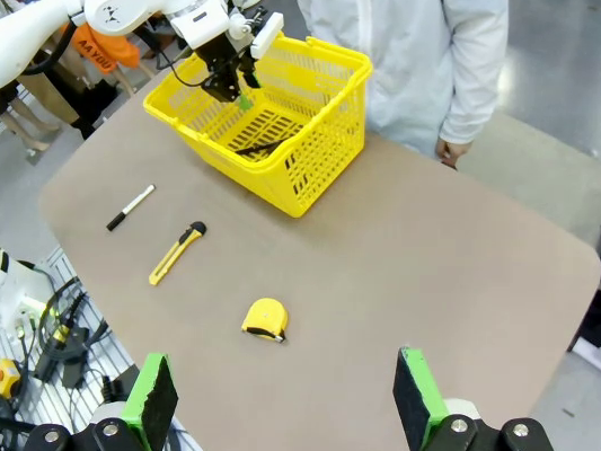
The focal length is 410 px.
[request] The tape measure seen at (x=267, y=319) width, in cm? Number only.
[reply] 6.1
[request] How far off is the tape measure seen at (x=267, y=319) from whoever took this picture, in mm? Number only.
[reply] 587
